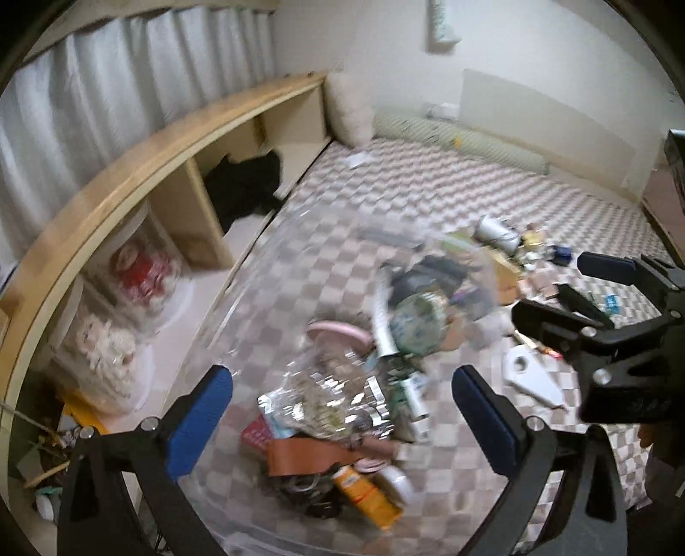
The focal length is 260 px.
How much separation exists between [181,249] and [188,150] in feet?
0.731

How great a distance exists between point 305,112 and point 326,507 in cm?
110.1

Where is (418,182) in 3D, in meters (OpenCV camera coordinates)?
(0.260, -0.365, 0.786)

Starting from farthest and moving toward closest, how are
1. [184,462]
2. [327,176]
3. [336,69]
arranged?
[336,69] → [327,176] → [184,462]

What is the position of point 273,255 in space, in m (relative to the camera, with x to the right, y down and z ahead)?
(-0.144, -0.080, 0.554)

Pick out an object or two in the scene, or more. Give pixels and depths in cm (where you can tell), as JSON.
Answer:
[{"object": "low wooden shelf", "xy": [128, 180], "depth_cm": 21.8}, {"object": "round pink disc", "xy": [338, 332], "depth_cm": 34.9}, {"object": "tan leather strip", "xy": [308, 456], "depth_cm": 24.3}, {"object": "orange squeeze tube", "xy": [368, 496], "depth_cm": 22.6}, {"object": "blue floral round pouch", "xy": [413, 325], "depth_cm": 35.7}, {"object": "clear plastic tub", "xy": [239, 325]}]

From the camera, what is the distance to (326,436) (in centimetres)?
26.5

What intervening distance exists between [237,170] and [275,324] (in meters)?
0.418

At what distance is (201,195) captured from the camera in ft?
1.207

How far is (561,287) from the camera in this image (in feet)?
1.560

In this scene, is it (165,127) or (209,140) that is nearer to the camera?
(209,140)

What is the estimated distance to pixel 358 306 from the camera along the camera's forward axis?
483 mm

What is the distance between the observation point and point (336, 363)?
314 millimetres

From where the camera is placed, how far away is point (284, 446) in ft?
0.791

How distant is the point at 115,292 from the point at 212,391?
391 millimetres

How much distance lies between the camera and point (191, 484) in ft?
0.888

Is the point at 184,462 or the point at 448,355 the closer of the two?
the point at 184,462

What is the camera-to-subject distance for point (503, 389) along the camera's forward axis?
0.374 m
